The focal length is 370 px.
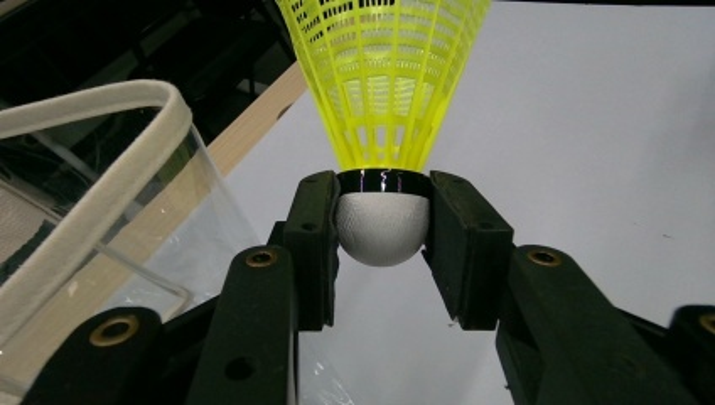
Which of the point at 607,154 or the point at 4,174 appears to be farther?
the point at 607,154

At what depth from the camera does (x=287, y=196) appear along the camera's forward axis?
1.171ft

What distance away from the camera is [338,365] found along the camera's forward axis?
9.88 inches

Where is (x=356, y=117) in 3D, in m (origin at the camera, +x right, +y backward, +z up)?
(0.000, -0.082, 0.019)

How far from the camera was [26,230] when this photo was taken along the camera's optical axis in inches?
7.25

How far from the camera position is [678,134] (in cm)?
29.0

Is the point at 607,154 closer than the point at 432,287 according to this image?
No

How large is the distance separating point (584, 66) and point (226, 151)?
0.406 meters

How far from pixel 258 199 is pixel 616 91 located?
1.151 ft

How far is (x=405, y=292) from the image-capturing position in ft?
0.886

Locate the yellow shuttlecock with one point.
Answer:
[383, 127]

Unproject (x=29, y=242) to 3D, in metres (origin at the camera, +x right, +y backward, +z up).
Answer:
(-0.169, -0.187, -0.020)

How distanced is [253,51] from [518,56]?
984mm

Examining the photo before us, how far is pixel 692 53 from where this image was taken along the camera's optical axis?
13.19 inches

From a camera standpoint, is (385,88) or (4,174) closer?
(385,88)

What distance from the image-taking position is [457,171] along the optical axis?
0.324 meters

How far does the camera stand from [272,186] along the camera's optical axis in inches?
14.61

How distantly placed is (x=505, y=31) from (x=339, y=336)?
38.8cm
